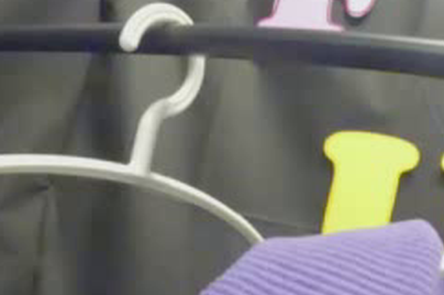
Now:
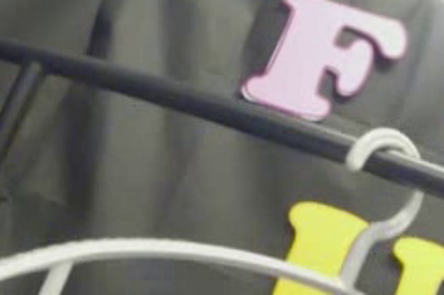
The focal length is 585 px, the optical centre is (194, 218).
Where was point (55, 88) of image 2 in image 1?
[72, 71]
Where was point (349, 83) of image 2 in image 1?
[359, 3]
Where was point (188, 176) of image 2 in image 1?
[214, 130]
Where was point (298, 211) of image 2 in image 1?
[332, 143]
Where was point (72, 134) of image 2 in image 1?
[97, 112]
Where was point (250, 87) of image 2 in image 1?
[263, 30]
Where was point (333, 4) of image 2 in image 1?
out of view
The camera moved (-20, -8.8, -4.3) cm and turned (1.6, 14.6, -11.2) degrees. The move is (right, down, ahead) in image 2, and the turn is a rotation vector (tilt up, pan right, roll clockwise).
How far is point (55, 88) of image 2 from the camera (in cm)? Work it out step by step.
In image 1: (72, 71)
Lens distortion: too large to triangulate
Depth by eye ≈ 118.4 cm
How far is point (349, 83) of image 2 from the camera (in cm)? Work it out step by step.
In image 1: (359, 3)
Lens distortion: too large to triangulate
Depth by eye ≈ 124.2 cm
